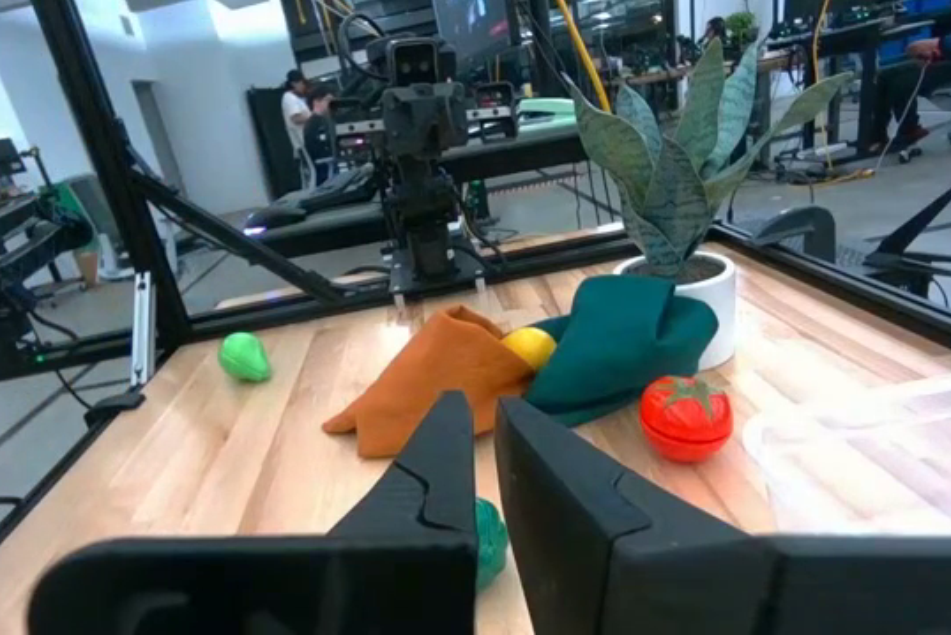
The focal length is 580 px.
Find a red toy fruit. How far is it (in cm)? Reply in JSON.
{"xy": [683, 407], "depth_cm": 35.2}
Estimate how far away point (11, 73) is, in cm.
423.6
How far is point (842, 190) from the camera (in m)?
3.560
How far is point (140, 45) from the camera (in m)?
4.262
